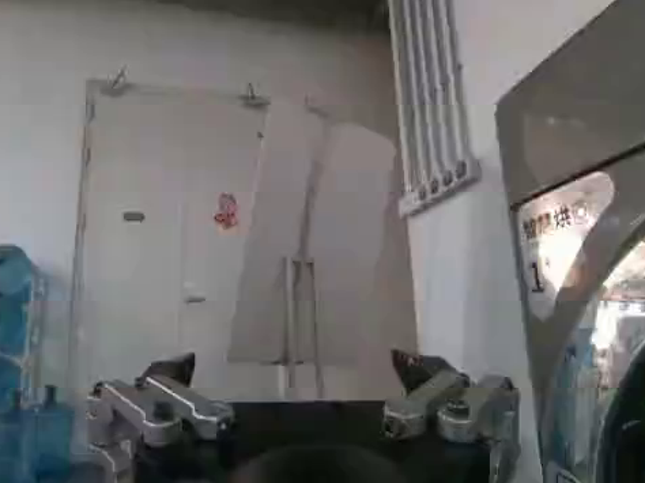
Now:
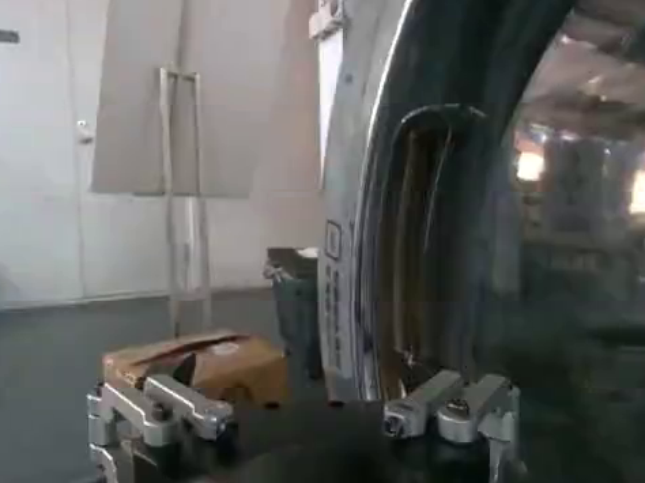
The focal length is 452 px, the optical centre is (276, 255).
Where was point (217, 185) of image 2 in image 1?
[328, 354]
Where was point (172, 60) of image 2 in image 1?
[296, 249]
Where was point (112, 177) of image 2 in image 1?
[243, 347]
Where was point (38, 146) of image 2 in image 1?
[151, 305]
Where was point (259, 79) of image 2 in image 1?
[365, 259]
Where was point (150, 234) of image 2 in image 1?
[244, 387]
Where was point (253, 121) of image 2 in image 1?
[361, 294]
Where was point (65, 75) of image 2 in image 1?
[179, 245]
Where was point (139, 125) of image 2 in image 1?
[268, 304]
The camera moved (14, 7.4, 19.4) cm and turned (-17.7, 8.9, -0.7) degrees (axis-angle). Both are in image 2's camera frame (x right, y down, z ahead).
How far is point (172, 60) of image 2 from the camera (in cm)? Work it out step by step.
Match in image 1: (296, 249)
Lens distortion: small
Without the rotation = (296, 249) rotated by (17.7, -8.9, 0.7) degrees = (225, 103)
Parallax in x = 225 − 172 = 53 px
Pixels from centre = 225 − 276 = -51 px
Depth = (focal length × move right − pixels from centre × move ahead) / parallax = (452 × 14 − (-51) × 19.4) / 53 = (6328 − (-989.4)) / 53 = 7317.4 / 53 = 138.1 cm
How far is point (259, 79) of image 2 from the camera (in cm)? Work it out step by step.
Match in image 1: (365, 259)
Lens distortion: small
Without the rotation = (365, 259) rotated by (17.7, -8.9, 0.7) degrees = (296, 117)
Parallax in y = 117 − 79 = 38 px
Pixels from centre = 117 − 255 = -138 px
Depth = (focal length × move down − pixels from centre × move ahead) / parallax = (452 × 7.4 − (-138) × 19.4) / 38 = (3344.8 − (-2677.2)) / 38 = 6022 / 38 = 158.5 cm
